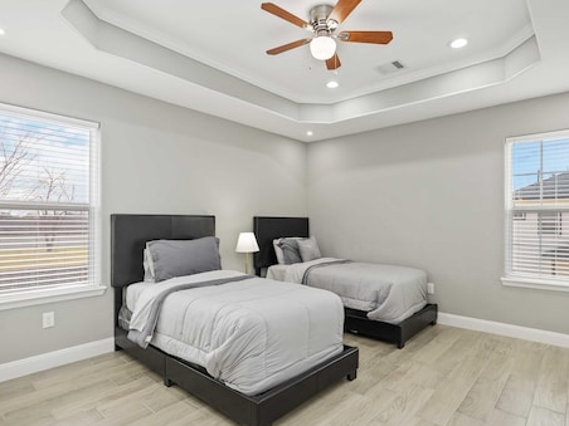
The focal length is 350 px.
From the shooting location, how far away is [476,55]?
3266 millimetres

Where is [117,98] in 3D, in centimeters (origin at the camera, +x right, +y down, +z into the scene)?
(-164, -114, 365)

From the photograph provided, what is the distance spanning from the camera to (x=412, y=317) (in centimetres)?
358

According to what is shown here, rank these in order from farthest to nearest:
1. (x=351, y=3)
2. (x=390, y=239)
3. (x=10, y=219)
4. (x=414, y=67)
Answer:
1. (x=390, y=239)
2. (x=414, y=67)
3. (x=10, y=219)
4. (x=351, y=3)

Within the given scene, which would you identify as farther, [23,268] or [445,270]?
[445,270]

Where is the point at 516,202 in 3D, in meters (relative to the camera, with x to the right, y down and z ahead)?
(2.59, -0.11, 3.64)

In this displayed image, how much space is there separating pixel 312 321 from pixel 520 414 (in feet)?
4.96

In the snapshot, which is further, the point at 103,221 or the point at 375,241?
the point at 375,241

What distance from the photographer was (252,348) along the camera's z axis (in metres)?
2.12

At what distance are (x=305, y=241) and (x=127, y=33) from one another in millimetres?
3173

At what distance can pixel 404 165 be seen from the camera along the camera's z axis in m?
4.54

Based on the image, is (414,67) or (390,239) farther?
(390,239)

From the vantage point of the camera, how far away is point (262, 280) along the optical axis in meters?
3.26

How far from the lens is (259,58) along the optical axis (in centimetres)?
352

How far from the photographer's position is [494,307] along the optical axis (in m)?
3.72

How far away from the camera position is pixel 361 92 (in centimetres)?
426

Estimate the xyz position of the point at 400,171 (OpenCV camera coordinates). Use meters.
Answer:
(1.59, -0.56, 4.57)

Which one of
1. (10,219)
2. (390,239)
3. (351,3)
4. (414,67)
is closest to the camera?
(351,3)

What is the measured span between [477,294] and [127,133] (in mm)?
4240

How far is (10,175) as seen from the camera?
3.03 metres

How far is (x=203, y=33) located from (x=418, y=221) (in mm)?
3220

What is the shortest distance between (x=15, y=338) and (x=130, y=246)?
3.70 feet

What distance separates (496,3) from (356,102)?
6.56 feet
